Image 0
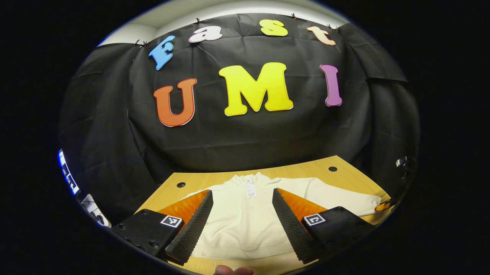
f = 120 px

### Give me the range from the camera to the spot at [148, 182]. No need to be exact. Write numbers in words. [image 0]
Sixty-five centimetres.

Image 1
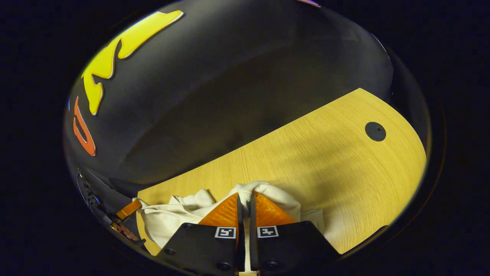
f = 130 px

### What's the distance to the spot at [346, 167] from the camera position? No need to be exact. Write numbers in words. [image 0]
Forty-eight centimetres.

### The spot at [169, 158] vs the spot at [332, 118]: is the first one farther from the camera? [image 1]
Yes.

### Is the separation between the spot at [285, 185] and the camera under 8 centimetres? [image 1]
No.

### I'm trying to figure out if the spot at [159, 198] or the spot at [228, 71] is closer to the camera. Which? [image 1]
The spot at [228, 71].

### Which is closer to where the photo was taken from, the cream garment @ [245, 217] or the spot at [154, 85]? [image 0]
The cream garment @ [245, 217].

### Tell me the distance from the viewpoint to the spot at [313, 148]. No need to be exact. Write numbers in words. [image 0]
Sixty-three centimetres.

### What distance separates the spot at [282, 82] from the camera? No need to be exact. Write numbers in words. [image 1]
Twenty centimetres.

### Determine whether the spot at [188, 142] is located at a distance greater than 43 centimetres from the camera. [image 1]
No.

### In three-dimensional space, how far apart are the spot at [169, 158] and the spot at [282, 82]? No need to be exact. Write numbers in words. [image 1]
Thirty-five centimetres.

